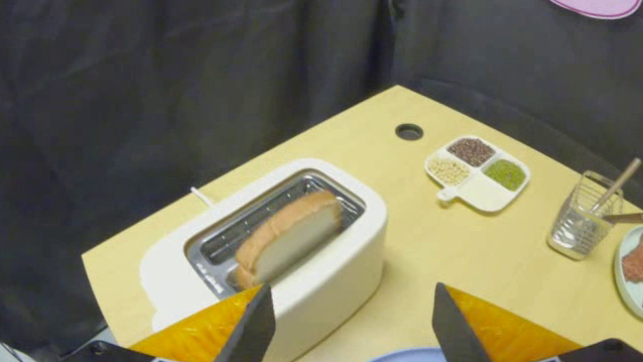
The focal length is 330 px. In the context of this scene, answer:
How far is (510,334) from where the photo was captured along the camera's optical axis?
0.290ft

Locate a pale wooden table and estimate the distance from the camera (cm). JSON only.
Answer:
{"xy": [437, 249], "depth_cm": 41.7}

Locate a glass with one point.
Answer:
(581, 219)

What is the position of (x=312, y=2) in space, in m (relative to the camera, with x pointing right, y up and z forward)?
(-0.033, 0.455, 0.640)

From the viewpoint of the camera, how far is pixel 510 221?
0.439 metres

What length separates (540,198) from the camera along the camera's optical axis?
0.462 m

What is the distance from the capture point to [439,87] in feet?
2.626

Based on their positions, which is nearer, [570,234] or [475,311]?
[475,311]

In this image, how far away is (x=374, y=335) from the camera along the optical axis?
13.29 inches

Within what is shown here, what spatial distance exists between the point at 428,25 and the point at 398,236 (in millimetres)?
600

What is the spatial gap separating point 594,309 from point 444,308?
38.9cm

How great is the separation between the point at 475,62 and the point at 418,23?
0.577 feet

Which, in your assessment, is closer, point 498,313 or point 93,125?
point 498,313

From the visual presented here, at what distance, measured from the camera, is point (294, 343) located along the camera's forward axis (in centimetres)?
27.2

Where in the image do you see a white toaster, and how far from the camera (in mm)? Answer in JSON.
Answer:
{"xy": [306, 274], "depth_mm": 222}

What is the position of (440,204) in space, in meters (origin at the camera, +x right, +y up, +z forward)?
(0.179, -0.042, 0.476)

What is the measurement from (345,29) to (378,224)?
24.79 inches

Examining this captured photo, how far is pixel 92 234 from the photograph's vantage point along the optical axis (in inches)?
26.20

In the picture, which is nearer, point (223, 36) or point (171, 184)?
point (223, 36)

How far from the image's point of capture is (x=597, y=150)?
54.2 cm
